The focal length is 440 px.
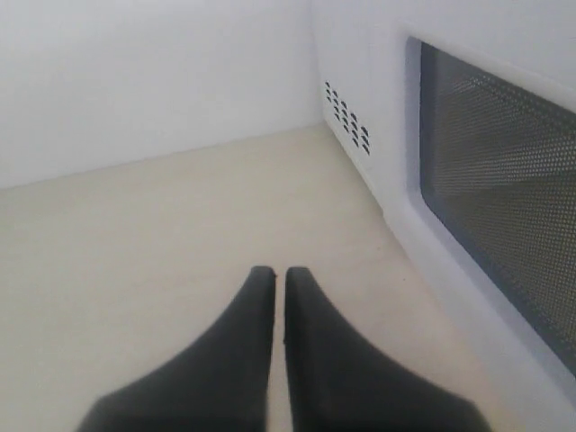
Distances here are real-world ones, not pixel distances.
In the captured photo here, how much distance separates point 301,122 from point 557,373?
0.507 metres

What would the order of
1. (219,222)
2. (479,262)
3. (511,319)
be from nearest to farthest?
1. (511,319)
2. (479,262)
3. (219,222)

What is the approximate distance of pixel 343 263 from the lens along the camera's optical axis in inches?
15.97

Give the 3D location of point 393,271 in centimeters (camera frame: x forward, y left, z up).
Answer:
(38.6, -9.4, -6.6)

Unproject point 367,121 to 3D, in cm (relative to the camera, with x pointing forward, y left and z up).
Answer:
(42.2, -7.7, 7.0)

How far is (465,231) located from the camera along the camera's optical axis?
280 millimetres

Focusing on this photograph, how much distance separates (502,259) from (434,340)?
10.6 cm

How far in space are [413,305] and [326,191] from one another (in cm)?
19.2

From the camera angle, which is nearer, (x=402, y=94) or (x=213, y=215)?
(x=402, y=94)

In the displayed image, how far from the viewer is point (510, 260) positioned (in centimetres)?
23.4

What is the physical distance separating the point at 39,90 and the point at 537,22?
0.595 metres

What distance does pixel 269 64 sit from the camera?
1.997 ft

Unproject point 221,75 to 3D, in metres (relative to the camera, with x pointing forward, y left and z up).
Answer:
(0.608, 0.088, 0.165)

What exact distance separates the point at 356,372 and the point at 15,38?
629 millimetres

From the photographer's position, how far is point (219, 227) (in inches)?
19.16

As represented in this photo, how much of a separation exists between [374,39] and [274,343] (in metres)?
0.307

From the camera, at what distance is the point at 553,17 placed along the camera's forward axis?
156mm

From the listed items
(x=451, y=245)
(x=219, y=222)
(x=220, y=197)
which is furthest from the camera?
(x=220, y=197)

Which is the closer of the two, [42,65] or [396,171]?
[396,171]

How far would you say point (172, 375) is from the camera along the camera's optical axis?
0.065 meters

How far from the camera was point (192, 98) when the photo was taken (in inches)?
24.38

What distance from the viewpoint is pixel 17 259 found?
1.640 ft

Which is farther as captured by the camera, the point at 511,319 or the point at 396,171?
the point at 396,171
